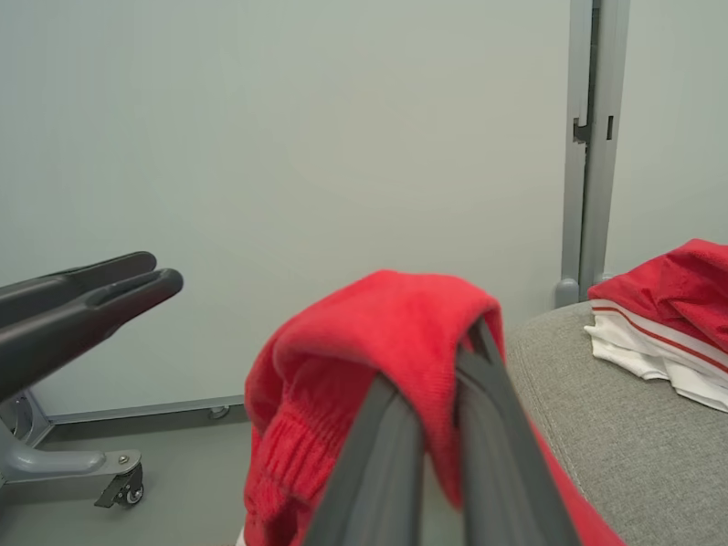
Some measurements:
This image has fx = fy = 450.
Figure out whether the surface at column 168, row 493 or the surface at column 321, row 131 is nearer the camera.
The surface at column 321, row 131
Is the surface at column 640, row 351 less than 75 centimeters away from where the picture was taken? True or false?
True
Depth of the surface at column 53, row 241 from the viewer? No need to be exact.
73 centimeters
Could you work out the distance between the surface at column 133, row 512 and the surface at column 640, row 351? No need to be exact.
78 centimeters
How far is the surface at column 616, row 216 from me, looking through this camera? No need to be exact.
67 centimeters
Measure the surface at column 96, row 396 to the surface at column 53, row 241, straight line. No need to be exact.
30 centimeters
